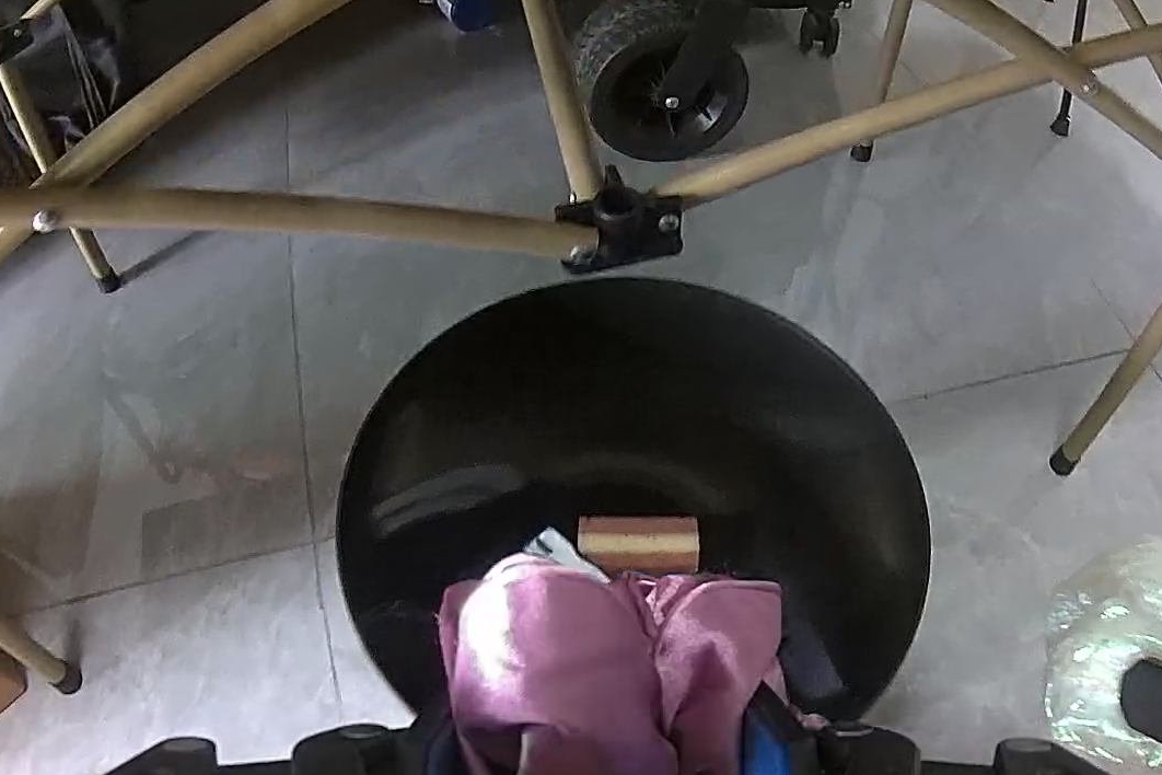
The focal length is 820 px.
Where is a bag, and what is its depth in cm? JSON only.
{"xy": [1136, 628], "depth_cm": 17.3}
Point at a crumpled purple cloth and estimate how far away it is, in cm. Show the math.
Position in the image: (605, 705)
Edge pixels: (448, 719), (747, 711)
Size in pixels = √((747 - 448)² + (719 - 711)²) = 299 px
Actual size ≈ 4.9 cm
Distance = focal length × actual size / size in pixels = 820 × 4.9 / 299 = 13.4 cm
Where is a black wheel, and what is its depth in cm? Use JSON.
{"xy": [651, 71], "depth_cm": 73.3}
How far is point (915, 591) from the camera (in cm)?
28.0
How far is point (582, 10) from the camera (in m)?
0.977
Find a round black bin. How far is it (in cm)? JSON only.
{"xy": [507, 388], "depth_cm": 35.7}
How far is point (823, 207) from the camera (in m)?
0.787
